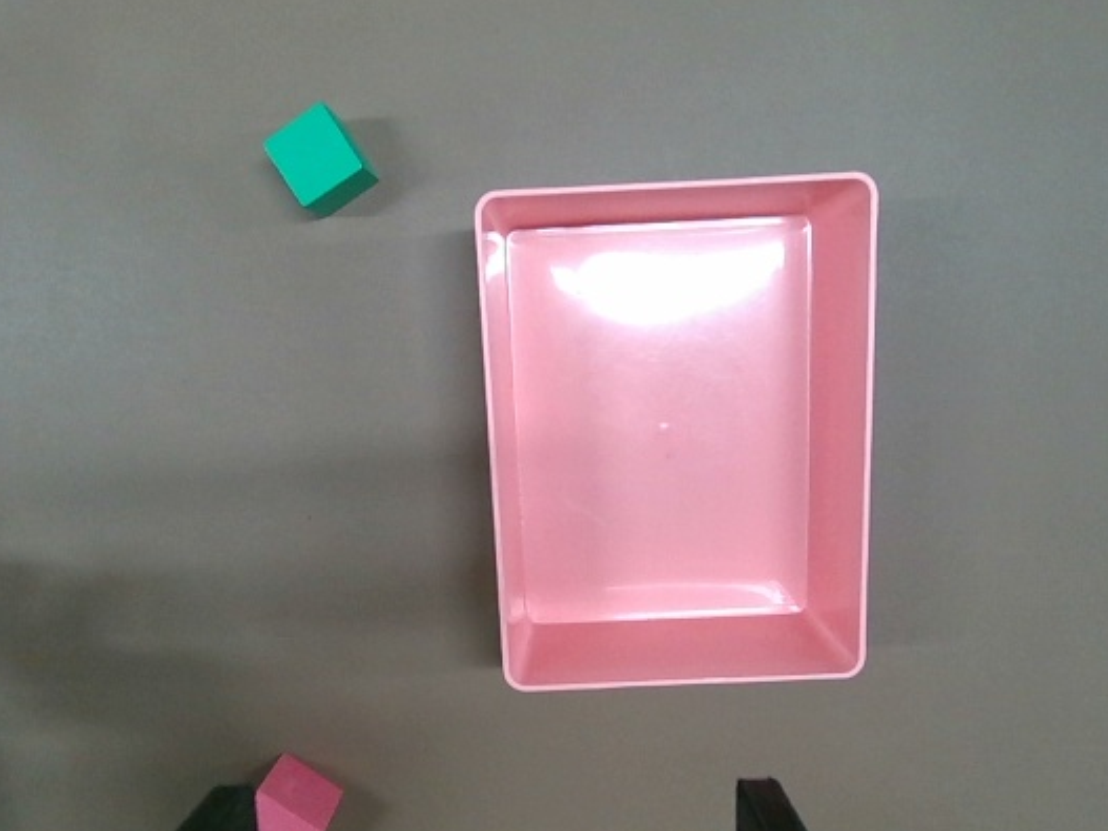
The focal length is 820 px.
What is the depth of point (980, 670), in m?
0.645
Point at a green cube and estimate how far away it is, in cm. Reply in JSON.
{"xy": [316, 154], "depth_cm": 52.7}
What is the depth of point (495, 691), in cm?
65.8
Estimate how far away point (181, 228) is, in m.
0.587
